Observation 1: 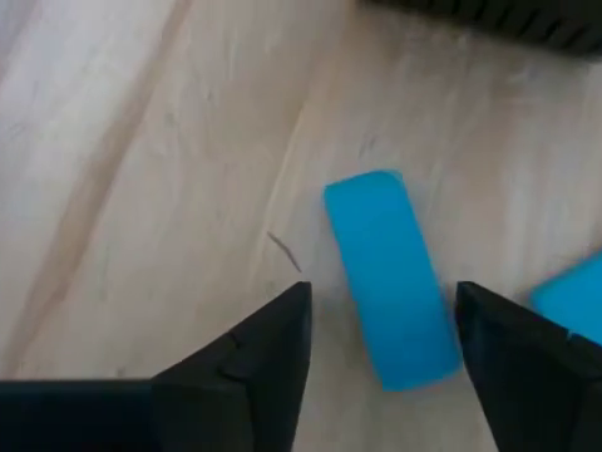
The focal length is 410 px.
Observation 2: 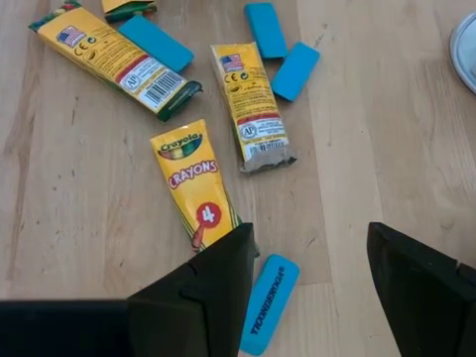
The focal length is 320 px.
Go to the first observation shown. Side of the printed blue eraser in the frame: right.
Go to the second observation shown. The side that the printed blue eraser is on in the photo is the left.
